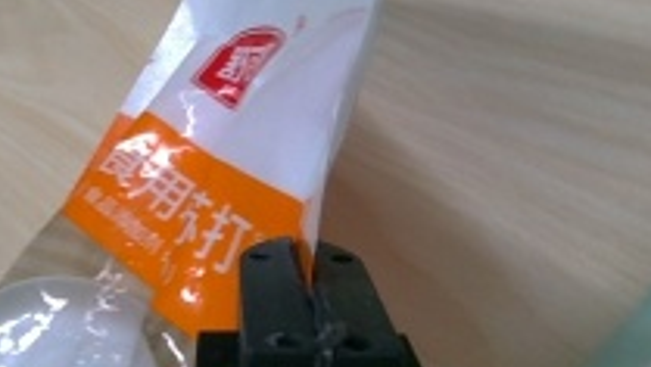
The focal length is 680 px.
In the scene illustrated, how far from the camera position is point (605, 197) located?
0.166 meters

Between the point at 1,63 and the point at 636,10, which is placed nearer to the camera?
the point at 636,10

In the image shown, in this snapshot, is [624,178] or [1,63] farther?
[1,63]

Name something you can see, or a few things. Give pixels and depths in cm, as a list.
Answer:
- orange label [182,203]: 15.6 cm

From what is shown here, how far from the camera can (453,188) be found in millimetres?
180

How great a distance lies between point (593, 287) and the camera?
15.8cm

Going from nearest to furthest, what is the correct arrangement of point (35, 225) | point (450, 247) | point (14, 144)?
1. point (450, 247)
2. point (35, 225)
3. point (14, 144)

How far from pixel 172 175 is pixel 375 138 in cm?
6.1

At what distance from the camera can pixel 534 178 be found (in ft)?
0.571

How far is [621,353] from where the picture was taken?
15.0 centimetres

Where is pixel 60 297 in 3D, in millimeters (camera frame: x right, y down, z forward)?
(-65, 28, 158)

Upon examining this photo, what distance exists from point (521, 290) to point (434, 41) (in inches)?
3.04

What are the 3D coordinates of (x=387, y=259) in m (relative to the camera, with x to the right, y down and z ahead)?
(0.015, 0.020, 0.178)

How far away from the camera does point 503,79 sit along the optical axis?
0.621ft

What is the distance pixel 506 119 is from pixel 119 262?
104 millimetres

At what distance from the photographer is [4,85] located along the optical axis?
0.270 metres

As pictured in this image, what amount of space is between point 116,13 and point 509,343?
191mm

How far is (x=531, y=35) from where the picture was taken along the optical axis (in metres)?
0.192
